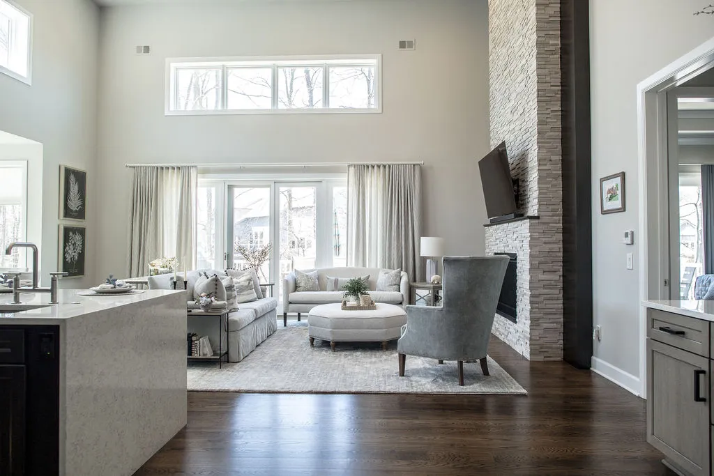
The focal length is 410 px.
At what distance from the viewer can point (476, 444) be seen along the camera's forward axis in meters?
2.40

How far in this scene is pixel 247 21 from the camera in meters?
7.00

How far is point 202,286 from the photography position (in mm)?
4230

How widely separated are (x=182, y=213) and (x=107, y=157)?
5.61ft

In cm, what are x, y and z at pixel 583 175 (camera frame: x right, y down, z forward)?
(216, -59, 395)

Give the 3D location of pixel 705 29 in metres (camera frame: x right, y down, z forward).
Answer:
(2.14, -1.28, 2.54)

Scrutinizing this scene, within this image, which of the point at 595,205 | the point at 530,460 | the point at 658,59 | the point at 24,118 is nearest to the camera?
the point at 530,460

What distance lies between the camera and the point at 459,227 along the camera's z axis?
22.5 ft

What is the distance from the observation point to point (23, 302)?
212 centimetres

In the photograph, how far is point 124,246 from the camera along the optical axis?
23.1 ft

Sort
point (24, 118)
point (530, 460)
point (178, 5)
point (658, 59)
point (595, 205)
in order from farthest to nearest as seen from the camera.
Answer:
point (178, 5) > point (24, 118) > point (595, 205) > point (658, 59) > point (530, 460)

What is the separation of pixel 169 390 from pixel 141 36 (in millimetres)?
6859

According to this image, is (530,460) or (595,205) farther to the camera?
(595,205)

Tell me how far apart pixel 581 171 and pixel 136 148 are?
6.74 metres

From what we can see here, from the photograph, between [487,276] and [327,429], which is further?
[487,276]

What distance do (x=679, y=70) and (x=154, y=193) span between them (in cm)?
694

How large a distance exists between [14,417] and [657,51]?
14.1ft

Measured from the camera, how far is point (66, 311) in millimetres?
1796

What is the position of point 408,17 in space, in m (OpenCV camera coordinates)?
(0.86, -3.68, 6.91)

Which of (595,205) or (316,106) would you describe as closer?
(595,205)

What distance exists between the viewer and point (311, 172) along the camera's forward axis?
700 cm

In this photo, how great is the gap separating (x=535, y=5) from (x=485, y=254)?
3551 mm

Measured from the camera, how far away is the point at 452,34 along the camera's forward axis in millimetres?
6887
